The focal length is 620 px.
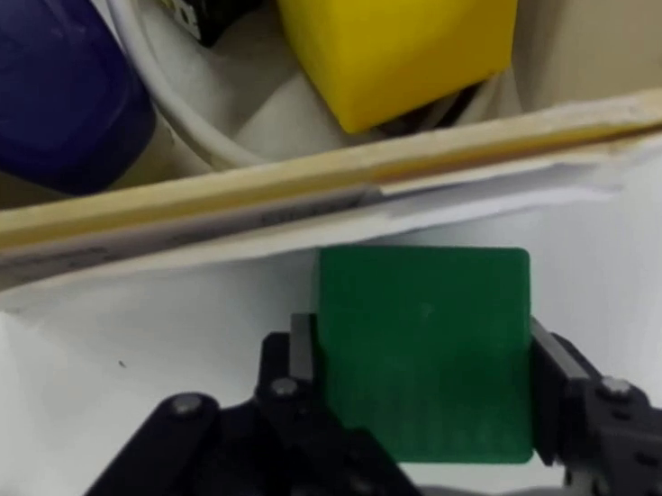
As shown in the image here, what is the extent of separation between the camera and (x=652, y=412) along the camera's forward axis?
4.82 inches

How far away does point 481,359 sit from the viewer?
14.9cm

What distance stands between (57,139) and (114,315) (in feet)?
0.24

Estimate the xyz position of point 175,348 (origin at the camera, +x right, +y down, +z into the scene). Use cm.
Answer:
(-4.8, 3.1, 18.6)

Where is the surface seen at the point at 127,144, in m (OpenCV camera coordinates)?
(-0.047, -0.024, 0.139)

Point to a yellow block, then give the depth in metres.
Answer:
(406,35), 0.152 metres

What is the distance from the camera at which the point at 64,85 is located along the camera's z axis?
4.96 inches

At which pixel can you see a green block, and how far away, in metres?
[425,286], 0.152 metres

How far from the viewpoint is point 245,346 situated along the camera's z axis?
187 mm

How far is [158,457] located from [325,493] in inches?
1.17

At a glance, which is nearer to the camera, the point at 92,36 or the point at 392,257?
the point at 92,36

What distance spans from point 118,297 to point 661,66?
0.15 m

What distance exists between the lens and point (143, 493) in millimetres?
90

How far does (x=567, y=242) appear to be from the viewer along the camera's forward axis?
0.20m

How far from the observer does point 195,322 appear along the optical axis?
18.7 centimetres

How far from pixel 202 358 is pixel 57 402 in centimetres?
4.6

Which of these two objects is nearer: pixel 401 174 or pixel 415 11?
pixel 401 174

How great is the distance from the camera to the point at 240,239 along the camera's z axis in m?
0.10

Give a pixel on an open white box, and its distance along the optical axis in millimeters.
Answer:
(298, 177), 95 millimeters
